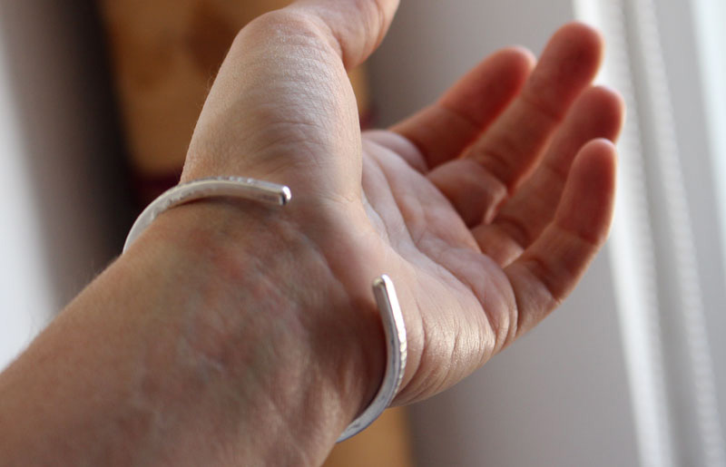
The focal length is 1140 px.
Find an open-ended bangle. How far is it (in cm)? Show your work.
Pixel: (281, 199)
Opposite edges: (189, 182), (401, 373)
Size in pixels = sqrt((401 - 189)^2 + (373 - 182)^2) = 285 px
True size: about 5.4 cm
Distance from the camera = focal length * true size / size in pixels = 1140 * 5.4 / 285 = 21.6 cm
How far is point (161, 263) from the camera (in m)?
0.215
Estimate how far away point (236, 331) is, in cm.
20.9
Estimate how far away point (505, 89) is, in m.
0.305
